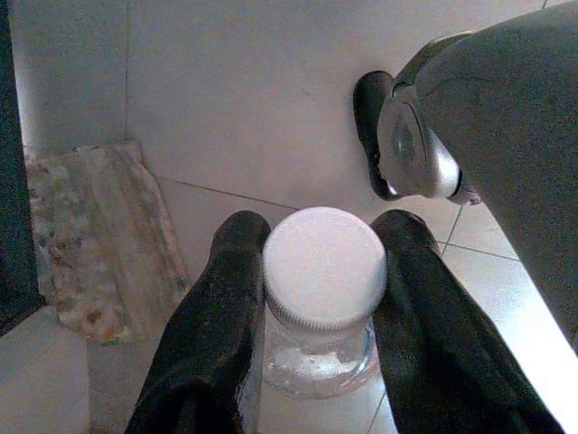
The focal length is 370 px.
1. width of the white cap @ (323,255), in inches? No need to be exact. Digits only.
1
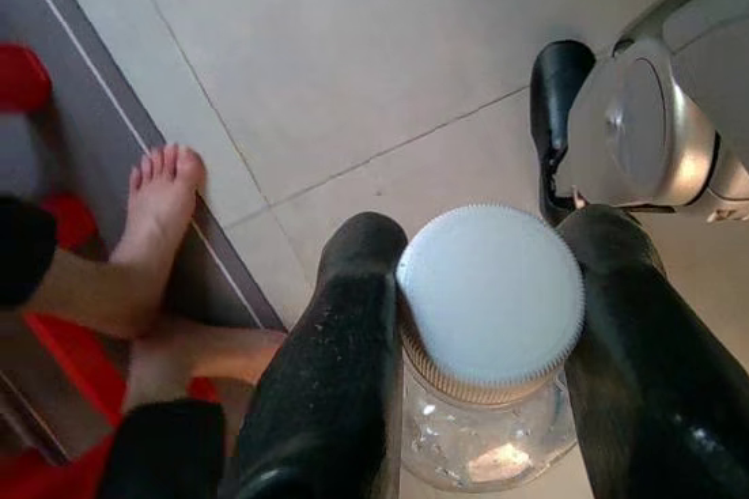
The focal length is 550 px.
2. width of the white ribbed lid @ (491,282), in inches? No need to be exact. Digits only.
1
